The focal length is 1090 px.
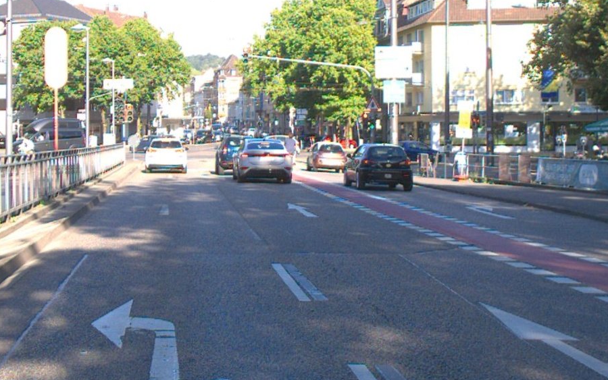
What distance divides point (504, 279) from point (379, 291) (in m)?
1.97

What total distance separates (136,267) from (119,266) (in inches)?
9.2

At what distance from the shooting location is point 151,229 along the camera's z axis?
18.5m

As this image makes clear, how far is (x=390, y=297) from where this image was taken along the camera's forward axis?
10916mm

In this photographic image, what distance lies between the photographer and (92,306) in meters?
9.86

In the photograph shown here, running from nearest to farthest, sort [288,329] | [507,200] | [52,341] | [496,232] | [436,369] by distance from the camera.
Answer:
[436,369], [52,341], [288,329], [496,232], [507,200]

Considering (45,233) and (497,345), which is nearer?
(497,345)

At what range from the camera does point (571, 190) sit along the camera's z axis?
3189cm

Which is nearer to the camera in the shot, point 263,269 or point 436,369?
point 436,369

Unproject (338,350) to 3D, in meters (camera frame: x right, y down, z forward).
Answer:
(0.24, 1.12, 8.13)

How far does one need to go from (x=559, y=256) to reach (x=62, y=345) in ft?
29.4

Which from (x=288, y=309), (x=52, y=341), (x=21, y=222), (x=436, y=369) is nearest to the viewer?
(x=436, y=369)

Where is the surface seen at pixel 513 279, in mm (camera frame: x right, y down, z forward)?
(2321, 947, 12576)

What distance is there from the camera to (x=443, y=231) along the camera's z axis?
19.2 m

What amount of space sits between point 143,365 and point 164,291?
384cm

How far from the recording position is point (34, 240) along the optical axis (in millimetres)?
14645

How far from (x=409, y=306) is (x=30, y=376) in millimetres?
4315

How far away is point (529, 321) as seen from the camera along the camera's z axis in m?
9.65

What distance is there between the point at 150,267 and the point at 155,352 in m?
5.22

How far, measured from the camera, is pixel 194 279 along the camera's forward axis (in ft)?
39.2

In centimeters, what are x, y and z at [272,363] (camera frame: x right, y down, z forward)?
(-22, 112, 750)

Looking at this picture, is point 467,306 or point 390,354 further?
point 467,306

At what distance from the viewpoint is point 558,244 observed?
17.1 metres
